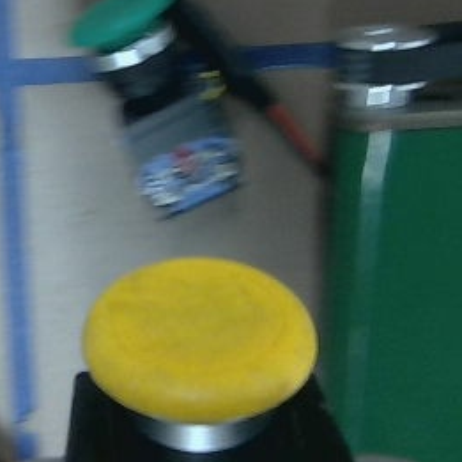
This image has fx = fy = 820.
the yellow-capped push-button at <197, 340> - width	39 mm
